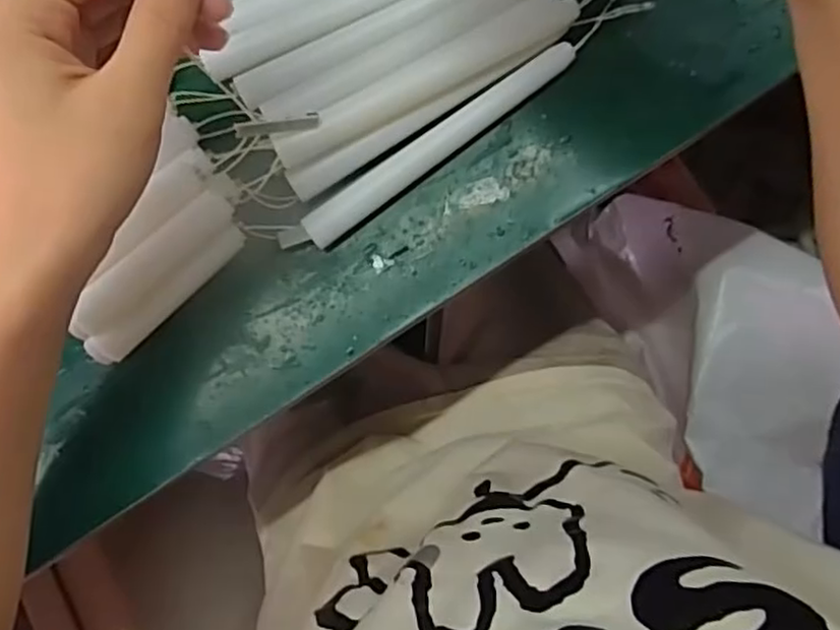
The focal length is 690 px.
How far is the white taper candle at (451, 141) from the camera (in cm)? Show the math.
Edges: (308, 237), (570, 44)
Real span ≈ 15.4 cm
Apparent span = √((570 - 308)² + (237 - 44)²) = 325 px
Depth = focal length · real span / apparent span = 690 · 15.4 / 325 = 32.7 cm
